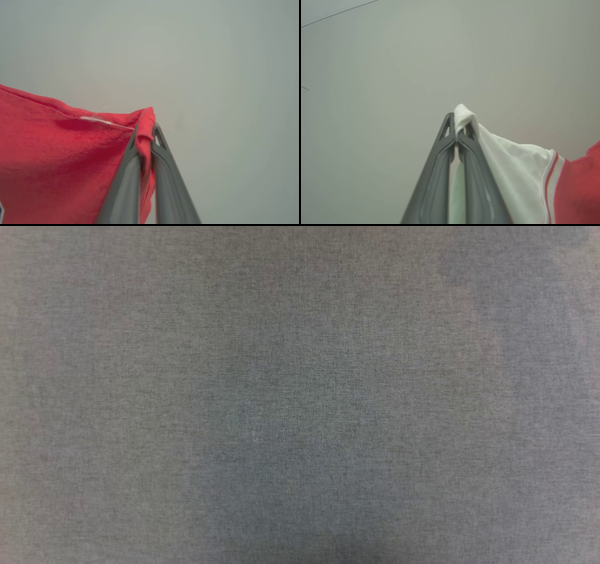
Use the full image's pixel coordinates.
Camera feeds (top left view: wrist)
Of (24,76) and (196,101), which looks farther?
(24,76)

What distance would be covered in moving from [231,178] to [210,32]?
12.34 inches

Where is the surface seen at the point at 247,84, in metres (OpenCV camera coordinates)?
(0.200, -0.056, 0.320)

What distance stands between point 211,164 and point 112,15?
39.5 centimetres

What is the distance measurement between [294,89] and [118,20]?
1.301ft

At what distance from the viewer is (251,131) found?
0.322 metres

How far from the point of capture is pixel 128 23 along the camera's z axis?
1.096ft

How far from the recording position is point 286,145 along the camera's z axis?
314mm

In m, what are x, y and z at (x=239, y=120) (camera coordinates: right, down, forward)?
(0.185, 0.017, 0.323)

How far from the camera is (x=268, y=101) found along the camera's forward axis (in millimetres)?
316

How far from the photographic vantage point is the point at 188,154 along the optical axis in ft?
1.127

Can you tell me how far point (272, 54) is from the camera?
320 millimetres

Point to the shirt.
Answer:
(36, 140)

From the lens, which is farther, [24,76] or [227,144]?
[24,76]

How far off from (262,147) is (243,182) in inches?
3.19

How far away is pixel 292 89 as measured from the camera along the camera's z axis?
0.315m

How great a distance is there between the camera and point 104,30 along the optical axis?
0.337 meters
